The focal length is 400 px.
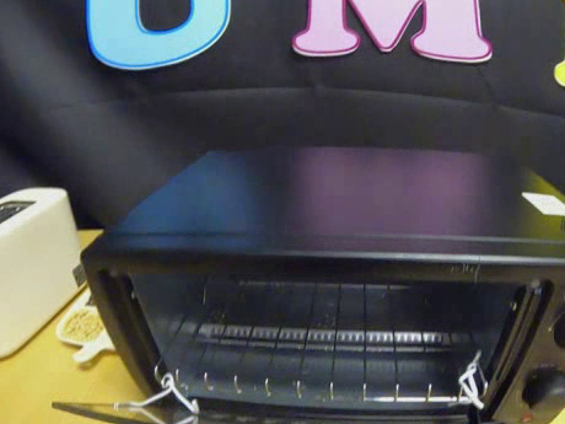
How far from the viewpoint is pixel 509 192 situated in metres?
0.264

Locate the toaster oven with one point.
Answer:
[366,314]

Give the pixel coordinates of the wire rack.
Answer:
(329,344)

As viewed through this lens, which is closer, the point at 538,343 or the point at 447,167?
the point at 538,343

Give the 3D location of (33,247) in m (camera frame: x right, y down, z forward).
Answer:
(-0.305, 0.035, 0.425)

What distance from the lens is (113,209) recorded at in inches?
31.42

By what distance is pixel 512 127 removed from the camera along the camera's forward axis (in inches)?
27.24

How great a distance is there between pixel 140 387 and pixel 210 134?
0.569 m

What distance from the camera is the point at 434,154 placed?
36.6cm

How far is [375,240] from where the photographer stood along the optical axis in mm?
203

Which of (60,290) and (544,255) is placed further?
(60,290)

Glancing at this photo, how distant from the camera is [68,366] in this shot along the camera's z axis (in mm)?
376

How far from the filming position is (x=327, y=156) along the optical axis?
0.363 metres

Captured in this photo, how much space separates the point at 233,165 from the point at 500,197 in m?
0.223

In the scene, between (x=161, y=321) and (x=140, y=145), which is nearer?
(x=161, y=321)

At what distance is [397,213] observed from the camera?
0.234 metres

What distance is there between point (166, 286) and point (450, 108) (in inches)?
25.21

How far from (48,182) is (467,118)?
2.818 feet

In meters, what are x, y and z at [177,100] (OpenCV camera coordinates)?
(-0.195, -0.244, 0.711)

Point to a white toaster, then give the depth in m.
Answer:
(4, 267), 0.382 m
